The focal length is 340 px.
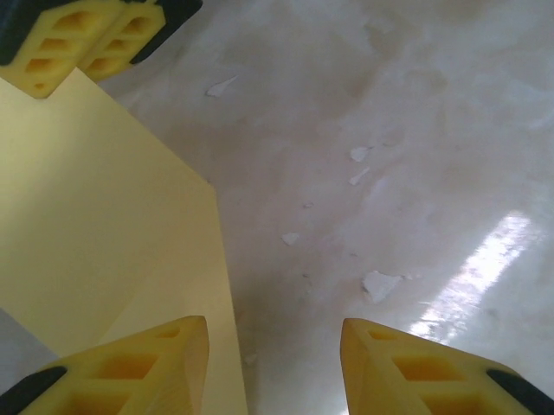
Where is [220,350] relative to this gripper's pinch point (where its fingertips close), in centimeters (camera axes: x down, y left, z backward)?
(1.6, 1.9, -2.8)

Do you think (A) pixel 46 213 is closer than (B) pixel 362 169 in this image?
Yes

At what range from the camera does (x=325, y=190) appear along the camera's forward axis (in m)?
0.15

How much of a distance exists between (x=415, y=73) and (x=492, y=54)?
1.30 inches

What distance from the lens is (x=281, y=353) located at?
0.14 metres

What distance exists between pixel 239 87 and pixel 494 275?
13.7 centimetres

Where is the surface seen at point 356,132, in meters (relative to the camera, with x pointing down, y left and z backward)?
(-0.034, -0.038, -0.151)

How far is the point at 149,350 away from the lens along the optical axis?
0.237 ft

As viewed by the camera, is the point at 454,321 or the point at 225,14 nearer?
the point at 454,321

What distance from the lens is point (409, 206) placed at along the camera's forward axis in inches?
5.69

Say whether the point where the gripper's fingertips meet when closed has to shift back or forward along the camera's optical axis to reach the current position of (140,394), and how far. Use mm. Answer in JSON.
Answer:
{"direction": "back", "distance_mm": 36}

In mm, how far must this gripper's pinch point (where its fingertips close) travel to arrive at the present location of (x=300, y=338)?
56

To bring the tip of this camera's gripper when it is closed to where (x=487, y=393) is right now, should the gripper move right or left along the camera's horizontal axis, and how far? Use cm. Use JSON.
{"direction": "right", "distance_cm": 3.6}

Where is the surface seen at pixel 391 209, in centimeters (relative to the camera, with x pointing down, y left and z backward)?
(0.0, -5.1, -14.5)

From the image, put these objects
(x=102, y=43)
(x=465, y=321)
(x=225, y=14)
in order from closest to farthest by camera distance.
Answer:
(x=102, y=43), (x=465, y=321), (x=225, y=14)

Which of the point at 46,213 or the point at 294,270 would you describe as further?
the point at 294,270

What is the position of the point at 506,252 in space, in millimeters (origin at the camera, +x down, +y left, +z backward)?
(17, -96, -137)

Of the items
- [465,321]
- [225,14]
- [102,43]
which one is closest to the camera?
[102,43]

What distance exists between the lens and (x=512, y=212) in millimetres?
139

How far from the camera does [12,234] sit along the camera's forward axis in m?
0.12

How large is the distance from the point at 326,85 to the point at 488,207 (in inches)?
3.42

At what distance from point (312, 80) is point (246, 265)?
0.09 meters

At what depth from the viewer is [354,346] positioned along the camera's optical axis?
81 mm

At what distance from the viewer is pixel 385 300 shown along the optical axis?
0.14 meters

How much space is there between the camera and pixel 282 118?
0.16 meters

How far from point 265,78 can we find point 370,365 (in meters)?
0.13

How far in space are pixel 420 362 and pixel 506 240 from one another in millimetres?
94
